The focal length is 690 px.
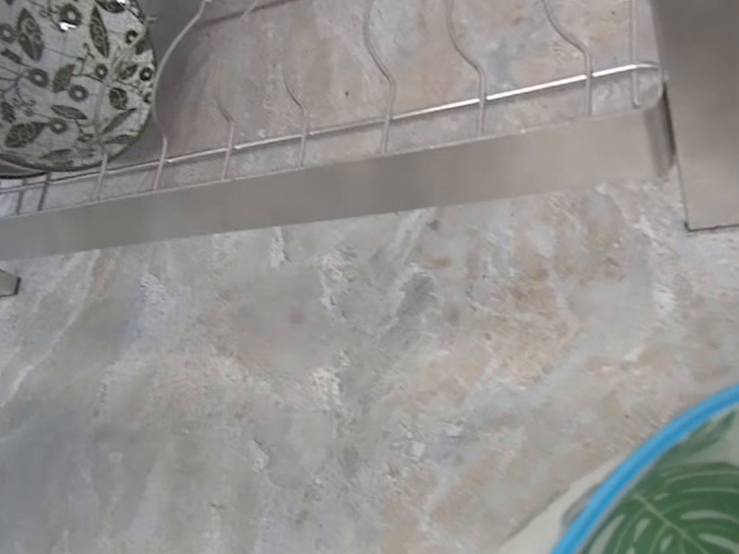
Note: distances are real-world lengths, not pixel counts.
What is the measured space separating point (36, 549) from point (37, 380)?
3.37 inches

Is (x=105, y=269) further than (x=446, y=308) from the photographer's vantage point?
Yes

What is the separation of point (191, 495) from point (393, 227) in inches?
5.46

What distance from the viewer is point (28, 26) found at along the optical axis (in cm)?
38.6

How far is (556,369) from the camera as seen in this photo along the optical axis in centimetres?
23.7

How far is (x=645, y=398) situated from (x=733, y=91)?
9.2 centimetres

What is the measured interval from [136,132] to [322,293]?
130 millimetres

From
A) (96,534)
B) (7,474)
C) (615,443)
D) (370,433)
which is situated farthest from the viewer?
(7,474)

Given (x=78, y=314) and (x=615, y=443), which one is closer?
(x=615, y=443)

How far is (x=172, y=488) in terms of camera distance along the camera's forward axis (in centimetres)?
30.3

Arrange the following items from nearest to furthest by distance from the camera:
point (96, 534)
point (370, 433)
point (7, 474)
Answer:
point (370, 433) < point (96, 534) < point (7, 474)

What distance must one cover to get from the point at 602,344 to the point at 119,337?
0.792ft

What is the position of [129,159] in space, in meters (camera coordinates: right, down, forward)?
(-0.131, -0.057, 0.416)

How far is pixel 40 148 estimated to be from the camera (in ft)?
1.210

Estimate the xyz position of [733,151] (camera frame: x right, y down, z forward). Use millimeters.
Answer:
(106, -33, 195)

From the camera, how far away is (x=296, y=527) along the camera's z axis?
264 millimetres

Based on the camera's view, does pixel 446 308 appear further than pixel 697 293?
Yes

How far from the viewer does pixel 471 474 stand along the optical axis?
236 millimetres

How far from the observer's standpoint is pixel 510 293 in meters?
0.259

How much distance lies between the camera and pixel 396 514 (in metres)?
0.245

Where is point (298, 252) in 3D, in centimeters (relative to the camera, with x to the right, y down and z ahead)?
(-3.1, -0.8, 32.3)

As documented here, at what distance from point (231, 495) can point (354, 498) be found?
5.9 centimetres

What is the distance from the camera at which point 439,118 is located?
0.313m
